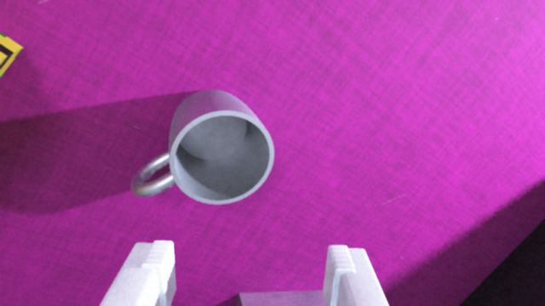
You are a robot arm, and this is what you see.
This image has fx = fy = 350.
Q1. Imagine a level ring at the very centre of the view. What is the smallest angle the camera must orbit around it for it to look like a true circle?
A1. about 31 degrees

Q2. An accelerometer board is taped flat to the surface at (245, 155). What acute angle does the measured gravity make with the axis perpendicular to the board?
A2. about 85 degrees

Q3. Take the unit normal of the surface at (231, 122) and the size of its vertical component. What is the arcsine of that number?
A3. about 90 degrees

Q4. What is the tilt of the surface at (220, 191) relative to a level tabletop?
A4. about 90 degrees

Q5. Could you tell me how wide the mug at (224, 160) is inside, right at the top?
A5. about 6.7 centimetres

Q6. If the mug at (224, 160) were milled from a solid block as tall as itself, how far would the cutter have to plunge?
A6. about 6.1 centimetres

